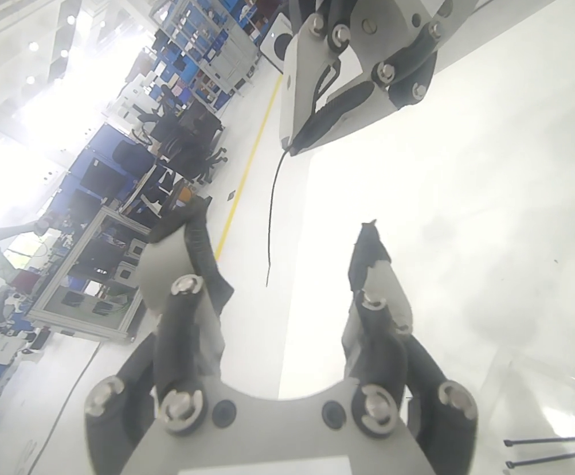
Where along the depth axis is the spot at pixel (x=23, y=66), counting from the camera? No need to be exact.
It's roughly 5.8 m from the lens.
I want to know how far the spot at pixel (x=74, y=0) is from the camera. No need to be exact.
It's about 5.9 m away.
Which one is more in the foreground, the spot at pixel (x=120, y=7) or the spot at pixel (x=492, y=413)?
The spot at pixel (x=492, y=413) is closest.
i need the depth for the spot at pixel (x=481, y=14)
No need to be exact.
The depth is 1.6 m.
